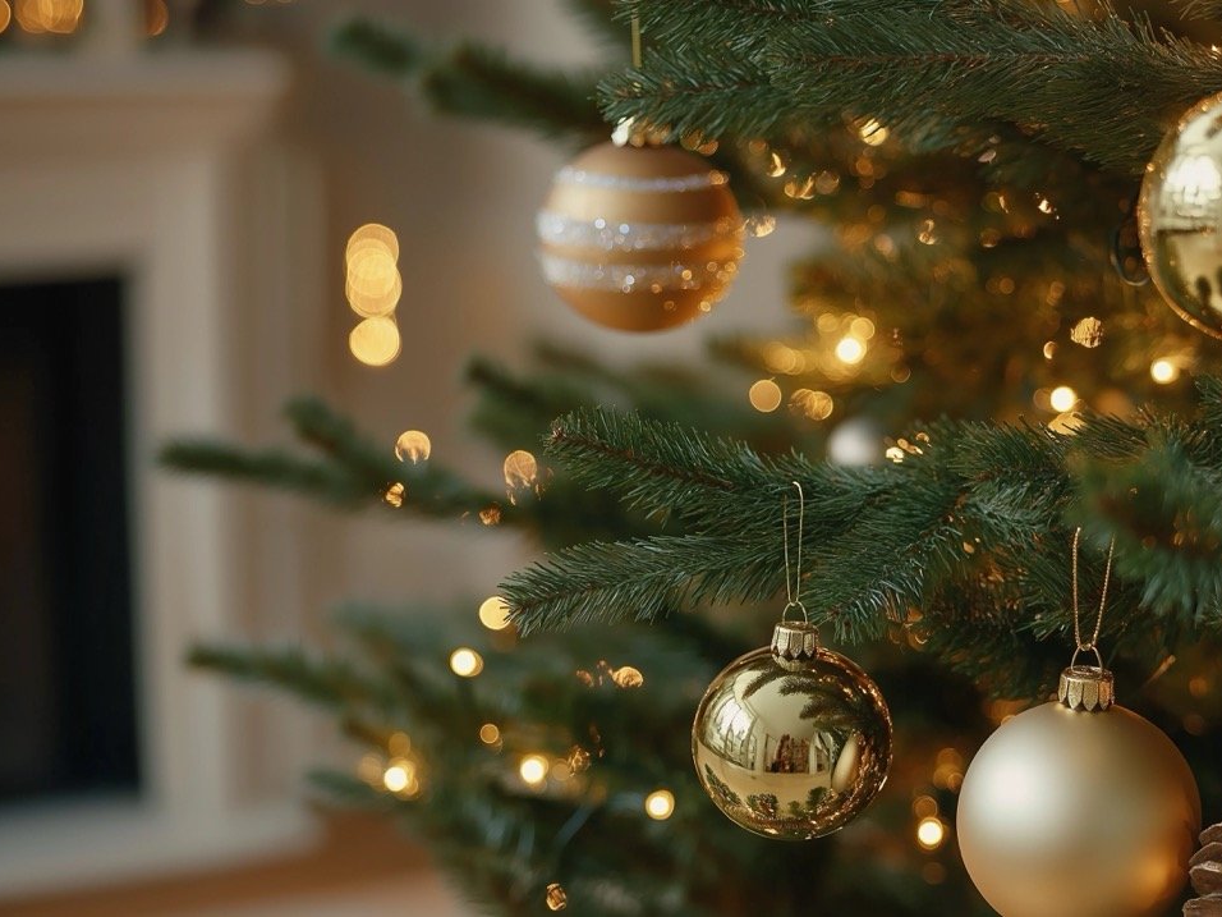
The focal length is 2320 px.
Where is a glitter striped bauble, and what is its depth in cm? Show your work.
Location: (641, 237)
Endpoints: (538, 228), (742, 244)
Apparent size = sqrt((742 - 538)^2 + (244 - 228)^2) = 205 px
Actual size: about 7.3 cm
Distance from the camera = focal length * actual size / apparent size = 2320 * 7.3 / 205 = 82.6 cm
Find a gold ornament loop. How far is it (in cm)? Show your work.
Location: (794, 556)
Endpoints: (794, 482), (800, 619)
Apparent size = sqrt((800 - 794)^2 + (619 - 482)^2) = 137 px
Actual size: about 4.2 cm
Distance from the camera = focal length * actual size / apparent size = 2320 * 4.2 / 137 = 71.1 cm
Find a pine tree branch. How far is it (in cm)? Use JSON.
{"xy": [991, 512], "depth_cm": 67.7}
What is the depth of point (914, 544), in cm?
67.9
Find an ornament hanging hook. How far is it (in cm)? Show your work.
Location: (1098, 614)
Endpoints: (1082, 527), (1096, 666)
Apparent size = sqrt((1096 - 1082)^2 + (666 - 527)^2) = 140 px
Actual size: about 4.1 cm
Distance from the camera = focal length * actual size / apparent size = 2320 * 4.1 / 140 = 67.9 cm
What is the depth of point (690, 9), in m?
0.700
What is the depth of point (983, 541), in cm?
68.7
